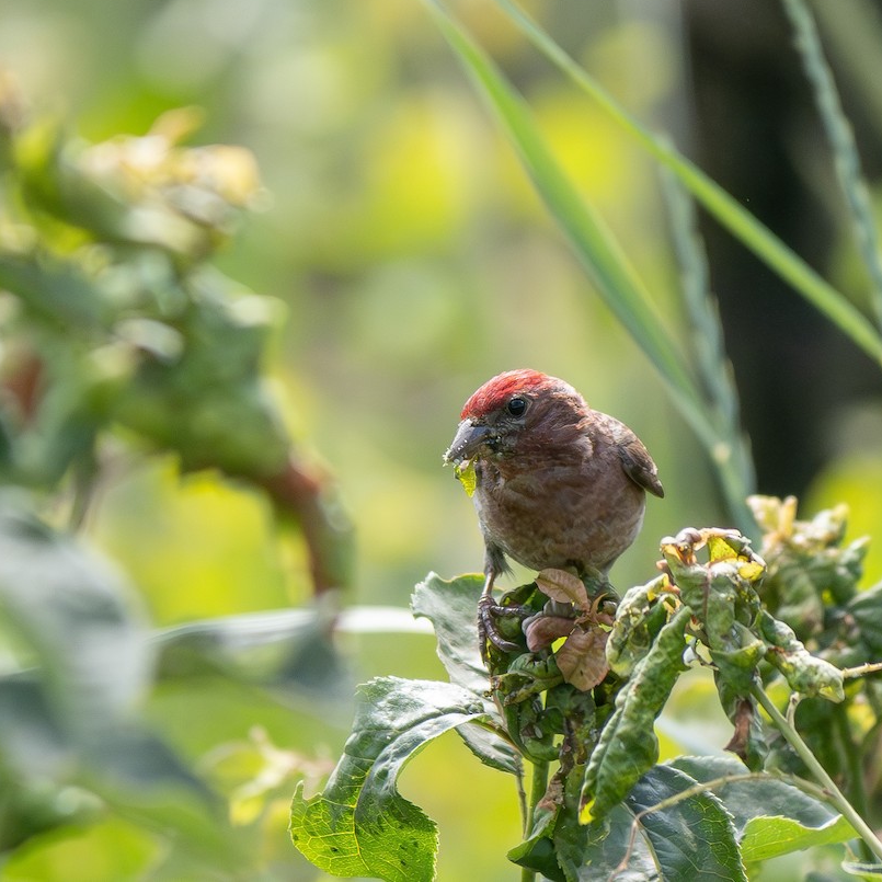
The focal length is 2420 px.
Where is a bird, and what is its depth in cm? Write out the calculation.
Position in the image: (550, 481)
Edges: (520, 370), (584, 579)
Size in the image = √((584 - 520)² + (579 - 370)²) = 219 px
Real size ≈ 4.5 cm
Distance = focal length × real size / size in the image = 2420 × 4.5 / 219 = 49.7 cm
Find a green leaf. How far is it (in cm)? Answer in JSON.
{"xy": [60, 611], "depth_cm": 57.7}
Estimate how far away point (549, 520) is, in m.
0.491
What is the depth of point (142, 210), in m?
0.668
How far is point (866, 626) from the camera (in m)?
0.501
